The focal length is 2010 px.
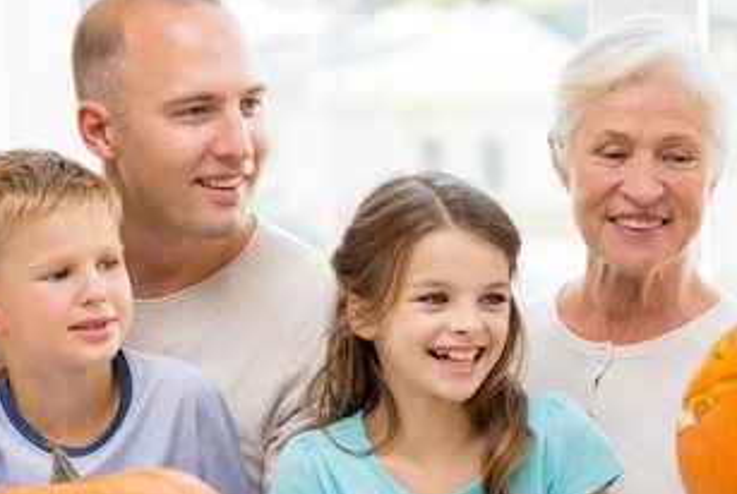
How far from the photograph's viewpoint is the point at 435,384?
2.31 metres

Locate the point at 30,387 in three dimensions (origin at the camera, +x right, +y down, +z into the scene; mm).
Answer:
(-398, 165, 2356)

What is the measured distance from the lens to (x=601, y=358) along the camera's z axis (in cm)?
257

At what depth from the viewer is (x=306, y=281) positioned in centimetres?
271

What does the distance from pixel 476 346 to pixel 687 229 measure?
0.36m

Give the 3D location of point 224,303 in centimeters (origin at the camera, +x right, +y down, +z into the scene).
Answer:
(-19, 8, 270)

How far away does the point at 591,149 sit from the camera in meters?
2.52

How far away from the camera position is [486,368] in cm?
233

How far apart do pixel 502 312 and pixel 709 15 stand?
1.03 metres

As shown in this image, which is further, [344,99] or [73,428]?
[344,99]

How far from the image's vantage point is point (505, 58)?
11.1ft

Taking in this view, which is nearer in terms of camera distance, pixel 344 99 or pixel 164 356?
pixel 164 356

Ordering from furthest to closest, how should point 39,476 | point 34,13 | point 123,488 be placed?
1. point 34,13
2. point 39,476
3. point 123,488

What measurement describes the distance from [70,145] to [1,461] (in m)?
1.07

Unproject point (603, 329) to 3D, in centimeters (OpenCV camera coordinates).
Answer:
(31, 11, 262)

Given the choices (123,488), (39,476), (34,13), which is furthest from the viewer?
(34,13)

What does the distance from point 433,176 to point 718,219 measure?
0.94 m

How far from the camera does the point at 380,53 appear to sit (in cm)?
344

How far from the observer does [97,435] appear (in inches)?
93.4

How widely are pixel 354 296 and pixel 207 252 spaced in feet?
1.20

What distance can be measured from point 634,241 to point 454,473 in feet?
1.25

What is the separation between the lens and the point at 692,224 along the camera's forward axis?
2.52 metres
